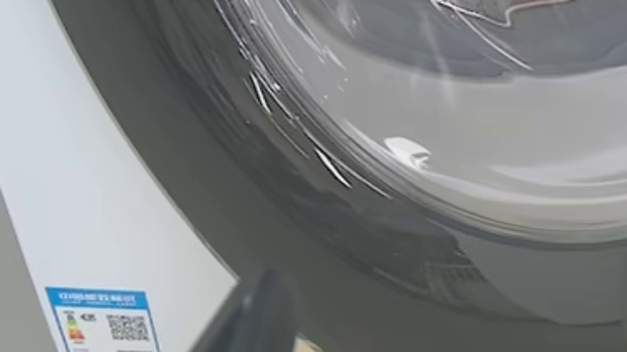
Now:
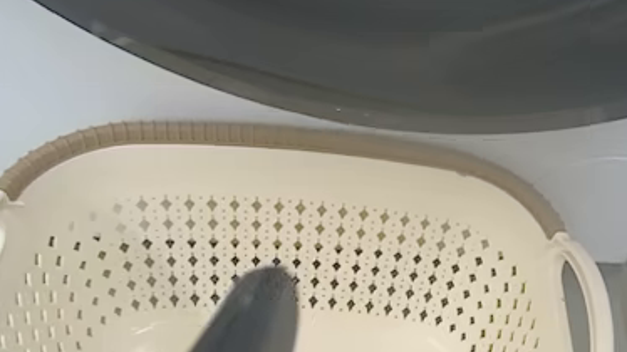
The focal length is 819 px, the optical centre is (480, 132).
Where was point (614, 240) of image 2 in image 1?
out of view
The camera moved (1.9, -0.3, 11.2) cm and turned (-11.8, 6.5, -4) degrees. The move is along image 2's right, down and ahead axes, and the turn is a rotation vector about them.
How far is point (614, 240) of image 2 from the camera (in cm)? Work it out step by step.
In image 1: out of view, so can't triangulate
Estimated depth ≈ 53.8 cm
